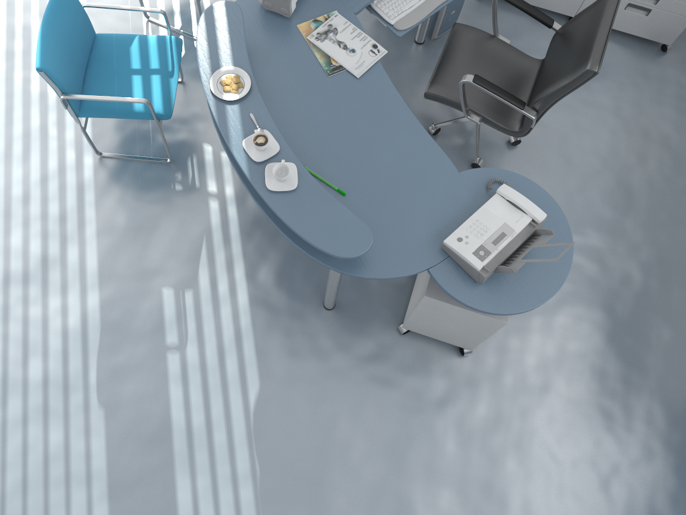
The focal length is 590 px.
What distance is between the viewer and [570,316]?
3.05 metres

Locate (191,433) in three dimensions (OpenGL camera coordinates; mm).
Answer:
(-692, -802, -2710)

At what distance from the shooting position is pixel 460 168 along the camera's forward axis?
331 centimetres

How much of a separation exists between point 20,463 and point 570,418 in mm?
2532

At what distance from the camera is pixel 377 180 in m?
2.38

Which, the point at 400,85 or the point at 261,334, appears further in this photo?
the point at 400,85

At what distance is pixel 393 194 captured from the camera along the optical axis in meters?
2.37

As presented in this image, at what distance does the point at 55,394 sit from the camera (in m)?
2.72

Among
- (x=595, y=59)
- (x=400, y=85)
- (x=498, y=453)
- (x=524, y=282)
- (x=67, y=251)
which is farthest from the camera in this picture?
(x=400, y=85)

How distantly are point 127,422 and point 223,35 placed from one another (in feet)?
5.74

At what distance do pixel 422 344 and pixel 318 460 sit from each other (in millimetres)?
743

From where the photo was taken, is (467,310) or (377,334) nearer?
(467,310)

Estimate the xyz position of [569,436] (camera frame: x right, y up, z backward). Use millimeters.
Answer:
(1079, -855, -2835)

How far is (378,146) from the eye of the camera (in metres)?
2.44

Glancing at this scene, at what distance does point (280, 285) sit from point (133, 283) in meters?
0.72

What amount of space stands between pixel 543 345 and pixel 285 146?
1.67 meters

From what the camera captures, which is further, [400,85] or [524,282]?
[400,85]

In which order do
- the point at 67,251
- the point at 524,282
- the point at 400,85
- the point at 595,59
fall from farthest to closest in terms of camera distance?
the point at 400,85
the point at 67,251
the point at 595,59
the point at 524,282

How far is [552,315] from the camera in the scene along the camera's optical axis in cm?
304

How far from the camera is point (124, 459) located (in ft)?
8.70

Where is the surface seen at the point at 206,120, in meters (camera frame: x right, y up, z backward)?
(-0.76, 0.76, -3.29)

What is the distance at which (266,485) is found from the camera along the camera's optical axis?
266 centimetres

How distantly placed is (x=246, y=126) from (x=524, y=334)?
5.66ft
